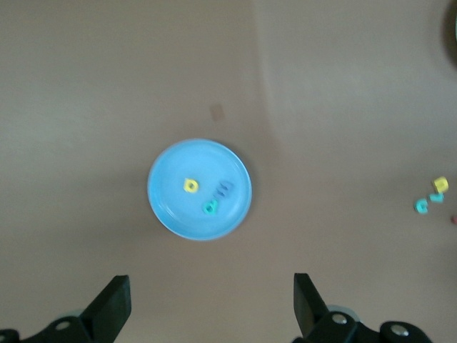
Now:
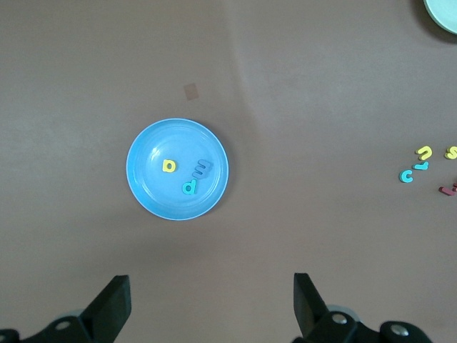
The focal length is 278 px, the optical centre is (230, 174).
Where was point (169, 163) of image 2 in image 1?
[191, 183]
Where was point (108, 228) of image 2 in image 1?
[126, 243]
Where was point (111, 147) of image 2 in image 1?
[133, 164]
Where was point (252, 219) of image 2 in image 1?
[269, 240]
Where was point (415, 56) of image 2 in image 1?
[441, 90]
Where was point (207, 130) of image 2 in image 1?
[232, 154]
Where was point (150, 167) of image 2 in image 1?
[172, 186]
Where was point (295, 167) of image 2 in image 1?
[315, 192]
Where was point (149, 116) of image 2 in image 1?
[173, 135]
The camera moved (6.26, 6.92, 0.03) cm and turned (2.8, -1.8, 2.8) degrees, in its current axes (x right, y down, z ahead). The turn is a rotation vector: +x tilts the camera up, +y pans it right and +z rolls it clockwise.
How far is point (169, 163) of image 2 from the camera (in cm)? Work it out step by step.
Match in image 1: (191, 183)
Lens distortion: small
Without the rotation = (191, 183) rotated by (-2.8, 1.8, -2.8) degrees = (201, 198)
Disparity in y = 198 - 163 = 35 px
Pixels from centre = 198 - 174 = 24 px
Depth = (focal length · move down - pixels from centre · move ahead) / disparity = (278 · 6.92 - 24 · 0.03) / 35 = (1923.76 - 0.72) / 35 = 1923.04 / 35 = 54.9 cm
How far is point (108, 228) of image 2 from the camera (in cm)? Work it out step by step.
Match in image 1: (126, 243)
Lens distortion: small
Without the rotation = (126, 243) rotated by (-2.8, 1.8, -2.8) degrees = (138, 262)
Disparity in y = 262 - 228 = 34 px
Pixels from centre = 262 - 174 = 88 px
Depth = (focal length · move down - pixels from centre · move ahead) / disparity = (278 · 6.92 - 88 · 0.03) / 34 = (1923.76 - 2.64) / 34 = 1921.12 / 34 = 56.5 cm
